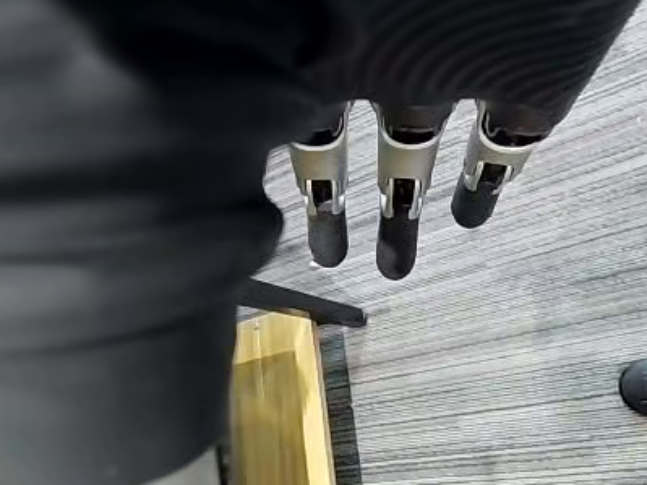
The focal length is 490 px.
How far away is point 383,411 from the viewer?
654 mm

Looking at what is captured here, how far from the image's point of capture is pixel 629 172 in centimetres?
54.5

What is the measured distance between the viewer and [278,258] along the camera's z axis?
83.0 cm

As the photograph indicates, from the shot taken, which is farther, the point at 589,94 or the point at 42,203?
the point at 589,94

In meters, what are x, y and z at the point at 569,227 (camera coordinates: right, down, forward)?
(0.293, -0.017, 0.567)

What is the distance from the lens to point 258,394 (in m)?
0.630

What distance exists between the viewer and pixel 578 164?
580 mm

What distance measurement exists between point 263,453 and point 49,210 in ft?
2.053

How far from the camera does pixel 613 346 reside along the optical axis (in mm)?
511

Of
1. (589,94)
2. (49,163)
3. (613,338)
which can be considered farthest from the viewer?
(589,94)

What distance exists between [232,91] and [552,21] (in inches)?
1.73

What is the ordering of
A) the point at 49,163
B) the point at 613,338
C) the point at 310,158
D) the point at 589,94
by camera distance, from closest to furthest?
1. the point at 49,163
2. the point at 310,158
3. the point at 613,338
4. the point at 589,94

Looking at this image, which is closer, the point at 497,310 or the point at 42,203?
the point at 42,203

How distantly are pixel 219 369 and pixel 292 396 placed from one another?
57.6 centimetres

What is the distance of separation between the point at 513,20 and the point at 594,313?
0.556 m

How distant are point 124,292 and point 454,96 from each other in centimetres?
5.8

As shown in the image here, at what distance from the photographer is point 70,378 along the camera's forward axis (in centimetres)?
5.1

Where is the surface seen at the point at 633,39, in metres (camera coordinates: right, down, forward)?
(0.367, -0.240, 0.578)

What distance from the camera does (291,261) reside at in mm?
814

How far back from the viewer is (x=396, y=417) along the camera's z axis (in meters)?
0.640

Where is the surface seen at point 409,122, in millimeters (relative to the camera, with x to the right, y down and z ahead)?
(21, -28, 119)

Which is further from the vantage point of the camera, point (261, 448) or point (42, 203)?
point (261, 448)

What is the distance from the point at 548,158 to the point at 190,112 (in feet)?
2.076
